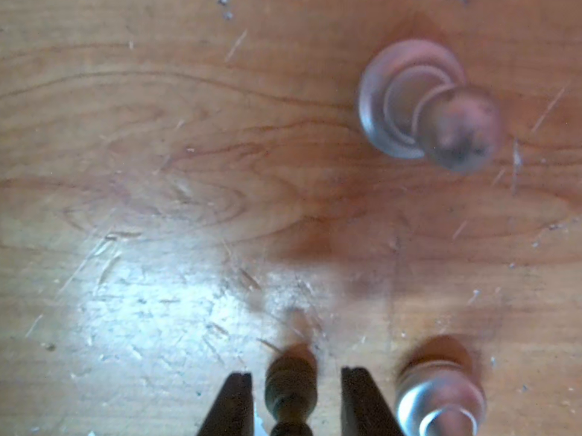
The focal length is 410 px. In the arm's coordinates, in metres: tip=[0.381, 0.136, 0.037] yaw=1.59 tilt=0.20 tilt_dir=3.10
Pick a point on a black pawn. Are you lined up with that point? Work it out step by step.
Black pawn: pixel (291, 377)
Spot straight below the gripper: (298, 330)
Offset right in the image ≈ -0.002 m
Offset up in the image ≈ -0.010 m
Image right, in the arm's axes = (cos(yaw), sin(yaw)) = (cos(1.59), sin(1.59)) = (-0.019, 1.000)
Image up, in the arm's axes = (-sin(yaw), cos(yaw)) = (-1.000, -0.019)
Move = offset right × image right + offset up × image up = -0.002 × (-0.019, 1.000) + (-0.010) × (-1.000, -0.019) = (0.010, -0.002) m
Goal = tip + move = (0.381, 0.136) + (0.010, -0.002) = (0.391, 0.134) m
Distance to move = √(0.010² + (-0.002)²) = 0.010 m
Lined up (within 0.02 m)? 0.010 < 0.02, so yes
